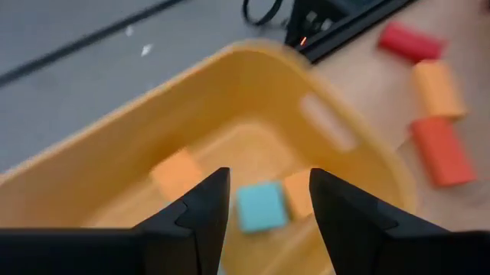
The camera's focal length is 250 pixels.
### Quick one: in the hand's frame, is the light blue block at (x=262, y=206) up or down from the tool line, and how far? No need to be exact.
2 in down

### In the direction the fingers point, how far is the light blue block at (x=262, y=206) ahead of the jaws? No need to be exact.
2 in

